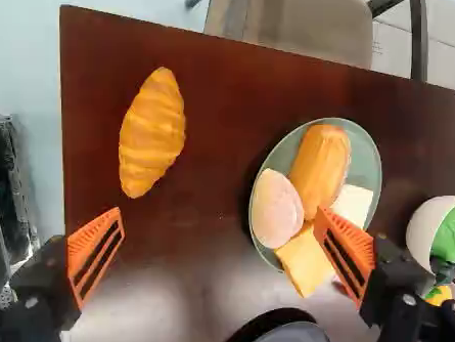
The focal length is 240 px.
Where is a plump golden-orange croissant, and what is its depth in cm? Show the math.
Location: (152, 133)
Endpoints: (152, 73), (152, 187)
Size in the image = 187 − 73 = 114 px
True size ≈ 12.5 cm
Distance from the camera = focal length × true size ÷ size in the image = 240 × 12.5 ÷ 114 = 26.3 cm
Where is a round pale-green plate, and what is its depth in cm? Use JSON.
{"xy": [372, 160], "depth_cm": 40.9}
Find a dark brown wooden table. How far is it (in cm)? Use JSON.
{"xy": [179, 267], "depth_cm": 34.2}
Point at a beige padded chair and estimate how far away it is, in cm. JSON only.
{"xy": [301, 6], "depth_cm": 62.6}
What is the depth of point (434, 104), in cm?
45.9
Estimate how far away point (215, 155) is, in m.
0.326
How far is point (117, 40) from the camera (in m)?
0.258
